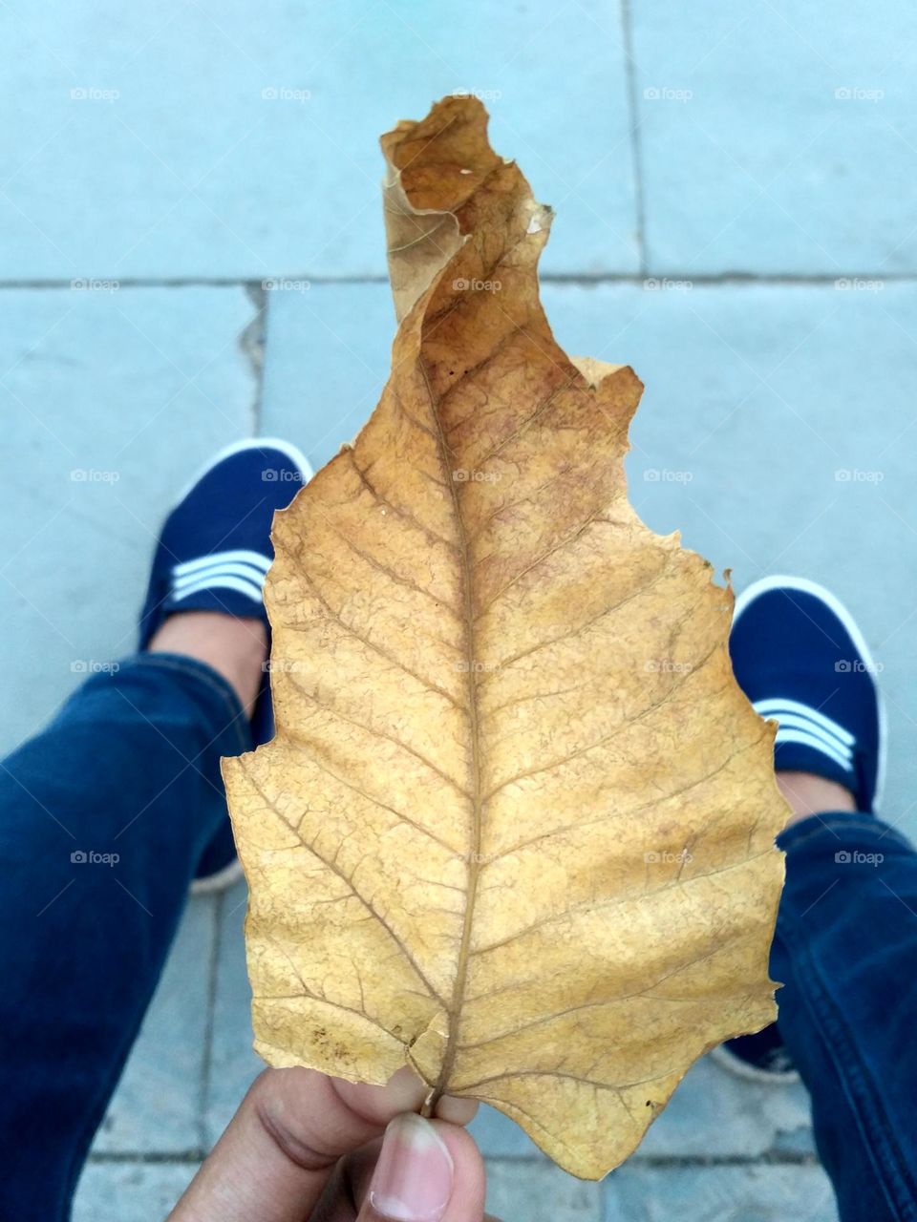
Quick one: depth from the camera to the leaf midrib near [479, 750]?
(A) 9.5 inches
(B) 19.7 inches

(A) 9.5 inches

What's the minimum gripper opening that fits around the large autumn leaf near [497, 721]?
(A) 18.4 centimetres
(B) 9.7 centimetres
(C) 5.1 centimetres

(B) 9.7 centimetres

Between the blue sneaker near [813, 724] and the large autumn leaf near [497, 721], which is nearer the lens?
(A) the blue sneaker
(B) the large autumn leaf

(B) the large autumn leaf

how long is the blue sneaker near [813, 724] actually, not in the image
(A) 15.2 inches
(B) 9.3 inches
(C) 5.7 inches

(B) 9.3 inches

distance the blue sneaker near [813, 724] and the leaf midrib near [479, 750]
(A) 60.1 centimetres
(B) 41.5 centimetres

(B) 41.5 centimetres

